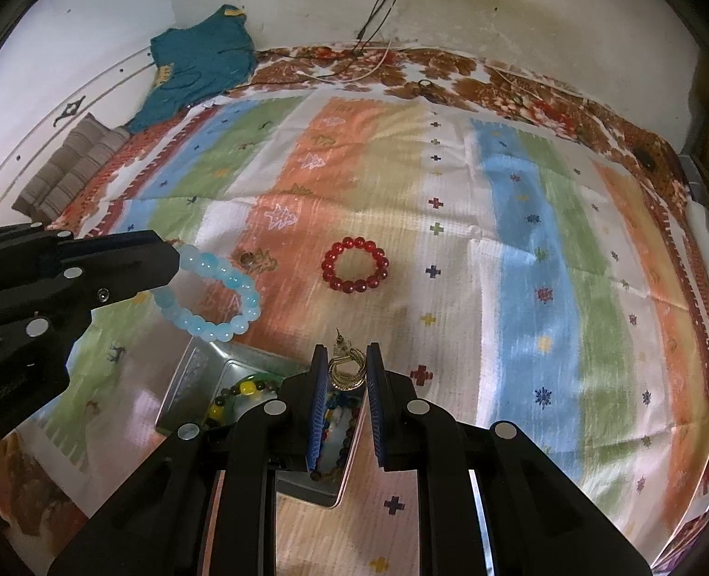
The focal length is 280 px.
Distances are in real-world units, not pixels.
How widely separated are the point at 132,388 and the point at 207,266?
221mm

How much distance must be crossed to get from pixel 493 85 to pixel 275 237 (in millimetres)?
747

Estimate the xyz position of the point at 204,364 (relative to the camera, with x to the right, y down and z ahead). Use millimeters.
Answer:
(-125, 64, 207)

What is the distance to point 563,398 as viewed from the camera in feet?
0.71

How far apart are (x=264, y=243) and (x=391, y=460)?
0.992ft

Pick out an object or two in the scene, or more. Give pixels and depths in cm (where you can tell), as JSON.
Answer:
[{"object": "pale blue bracelet", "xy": [222, 299]}, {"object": "tin", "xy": [191, 378], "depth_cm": 19.1}, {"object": "gold hoop earring", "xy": [347, 372]}, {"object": "red bracelet", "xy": [354, 270]}]

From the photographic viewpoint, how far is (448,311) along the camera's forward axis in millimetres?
270

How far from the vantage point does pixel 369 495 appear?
0.18m

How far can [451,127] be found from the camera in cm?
46.6

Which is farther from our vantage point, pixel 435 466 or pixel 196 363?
pixel 196 363

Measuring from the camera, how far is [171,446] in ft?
0.18

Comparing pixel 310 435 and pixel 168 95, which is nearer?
pixel 310 435

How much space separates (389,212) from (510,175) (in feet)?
0.81

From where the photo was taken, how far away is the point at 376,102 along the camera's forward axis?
525 mm

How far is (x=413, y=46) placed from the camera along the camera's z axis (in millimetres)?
643

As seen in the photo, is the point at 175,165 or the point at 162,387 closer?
the point at 162,387

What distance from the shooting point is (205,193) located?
1.223 ft

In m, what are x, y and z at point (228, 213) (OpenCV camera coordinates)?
(-0.166, -0.098, 0.339)
